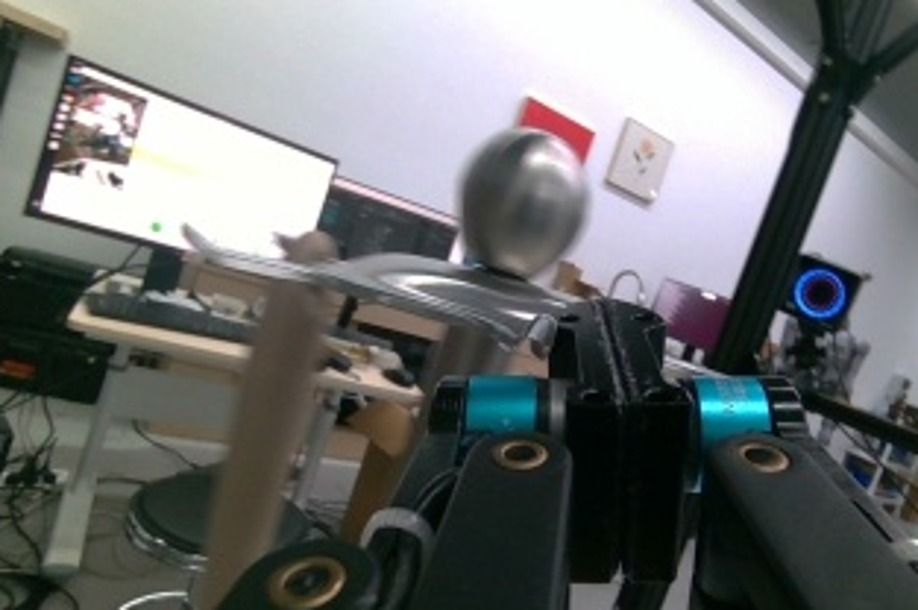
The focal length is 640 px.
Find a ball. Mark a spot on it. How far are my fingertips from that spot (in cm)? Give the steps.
Where the fingertips would meet: pixel (594, 372), depth: about 11.4 cm
Ball: pixel (523, 200), depth: about 14.6 cm
Forward = object depth - fingertip depth = 14.6 - 11.4 = 3.2 cm
Right of the fingertips: about -1.3 cm
Down from the fingertips: about -3.7 cm
Straight-line distance = sqrt(forward^2 + right^2 + down^2) = sqrt(3.2^2 + (-1.3)^2 + (-3.7)^2) = 5.1 cm
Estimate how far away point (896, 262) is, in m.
5.12
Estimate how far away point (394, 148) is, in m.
2.95
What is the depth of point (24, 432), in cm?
199.2
